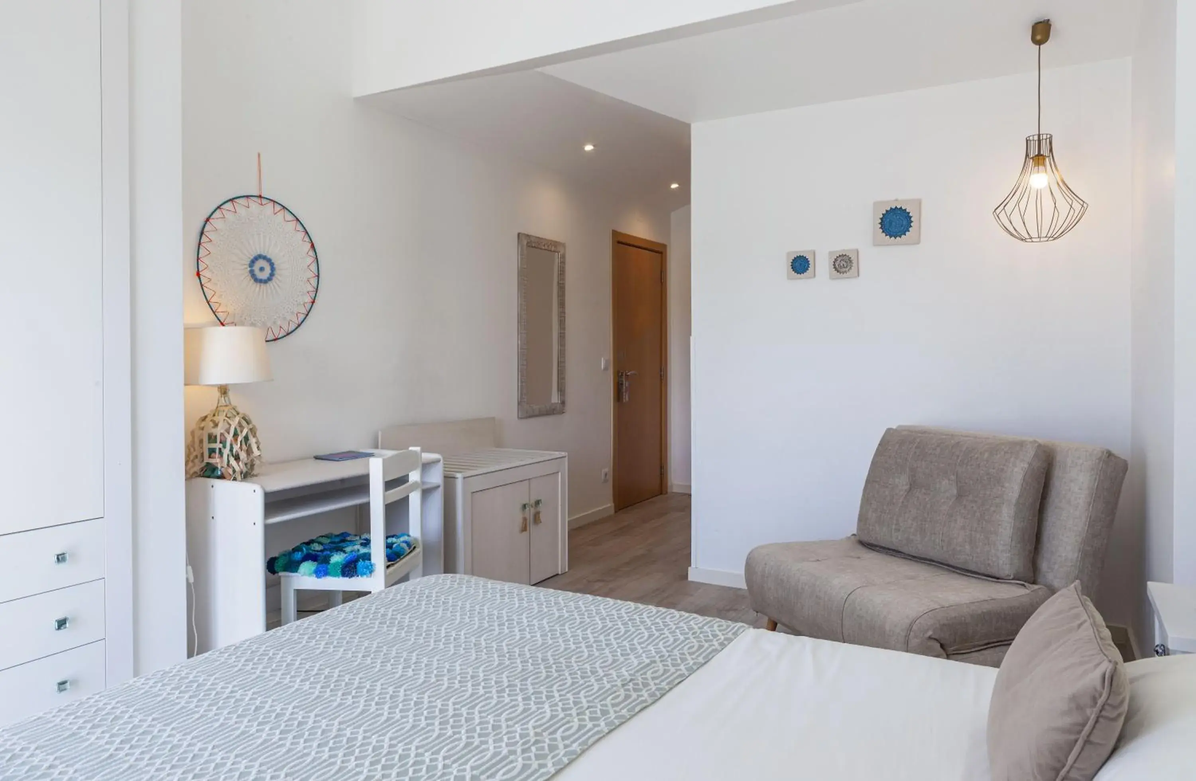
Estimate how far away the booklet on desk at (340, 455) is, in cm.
341.7
